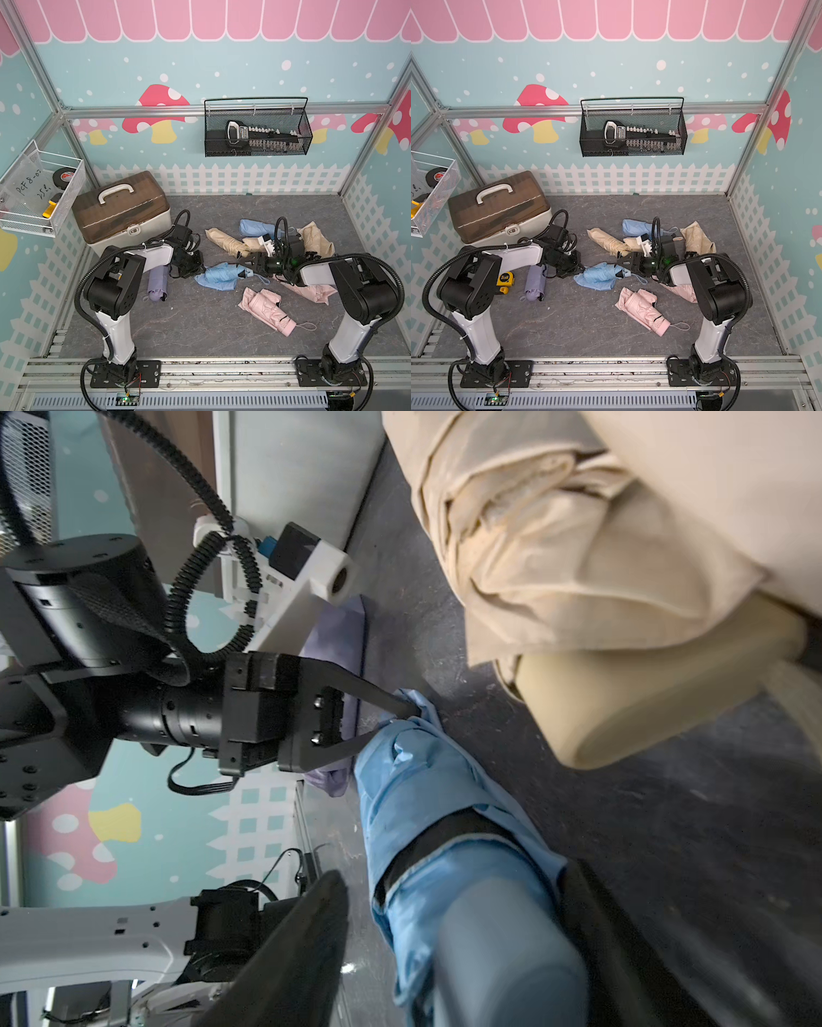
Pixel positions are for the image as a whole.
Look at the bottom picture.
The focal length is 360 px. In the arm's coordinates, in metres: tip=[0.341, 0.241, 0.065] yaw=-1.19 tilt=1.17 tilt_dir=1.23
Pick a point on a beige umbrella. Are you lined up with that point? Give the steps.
Beige umbrella: at (584, 545)
Spot straight below the gripper: (449, 899)
Gap right in the picture ≈ 0.047 m
Gap up in the picture ≈ 0.071 m
Picture right, in the arm's axes = (cos(yaw), sin(yaw)) = (cos(-1.19), sin(-1.19)) = (0.372, -0.928)
Picture up, in the arm's axes = (-sin(yaw), cos(yaw)) = (0.928, 0.372)
Move = gap right × picture right + gap up × picture up = 0.047 × (0.372, -0.928) + 0.071 × (0.928, 0.372) = (0.083, -0.017) m
Goal = tip + move = (0.341, 0.241) + (0.083, -0.017) = (0.424, 0.224) m
Length of the move = √(0.083² + (-0.017)²) = 0.085 m
Lined up (within 0.02 m)? 0.085 ≥ 0.02, so no
